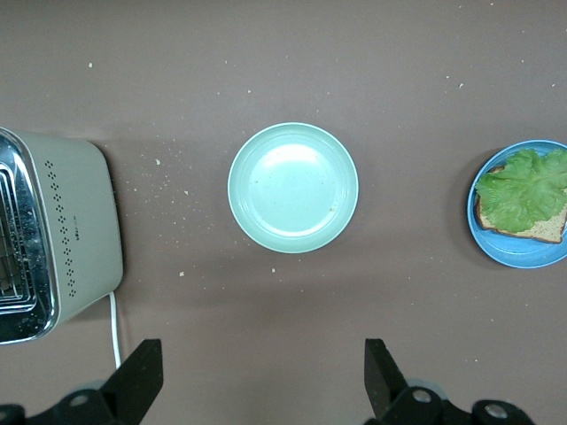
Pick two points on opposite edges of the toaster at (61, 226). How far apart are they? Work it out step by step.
Real span ≈ 23.0 cm
Endpoints: (61, 138), (61, 322)
Span in the image = 322 − 138 = 184 px
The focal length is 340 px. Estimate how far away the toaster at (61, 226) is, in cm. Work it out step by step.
Depth = focal length × real span / span in the image = 340 × 23.0 / 184 = 42.5 cm
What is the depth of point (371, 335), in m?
0.57
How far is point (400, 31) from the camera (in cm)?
50.8
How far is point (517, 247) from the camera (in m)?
0.54
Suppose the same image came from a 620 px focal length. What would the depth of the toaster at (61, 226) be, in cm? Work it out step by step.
Depth = focal length × real span / span in the image = 620 × 23.0 / 184 = 77.5 cm
